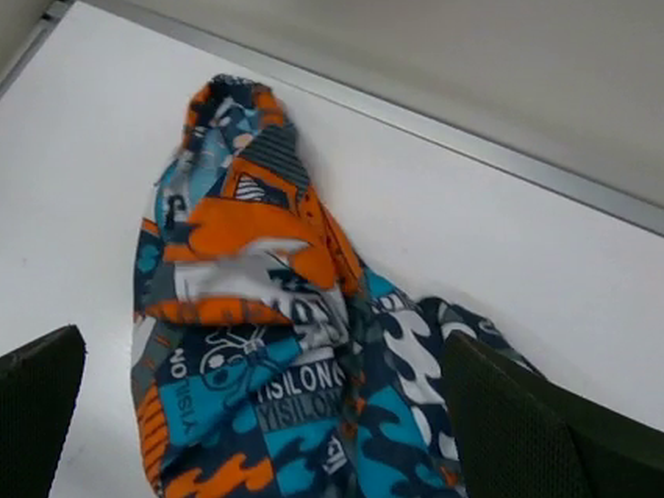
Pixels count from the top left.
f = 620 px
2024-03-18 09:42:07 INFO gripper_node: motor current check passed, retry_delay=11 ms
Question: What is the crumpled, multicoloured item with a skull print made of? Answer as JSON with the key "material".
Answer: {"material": "fabric"}

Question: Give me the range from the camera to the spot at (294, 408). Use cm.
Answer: Roughly 45.1 cm.

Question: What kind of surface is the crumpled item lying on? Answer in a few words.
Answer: A flat white surface

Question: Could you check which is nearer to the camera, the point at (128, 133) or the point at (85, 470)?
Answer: The point at (85, 470).

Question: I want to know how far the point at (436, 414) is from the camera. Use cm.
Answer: Roughly 42.7 cm.

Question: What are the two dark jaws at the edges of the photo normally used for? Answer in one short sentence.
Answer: They are used to grip and pick up objects.

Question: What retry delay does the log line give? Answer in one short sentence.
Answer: The retry delay is 11 ms.

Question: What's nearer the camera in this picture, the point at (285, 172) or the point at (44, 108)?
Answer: The point at (285, 172).

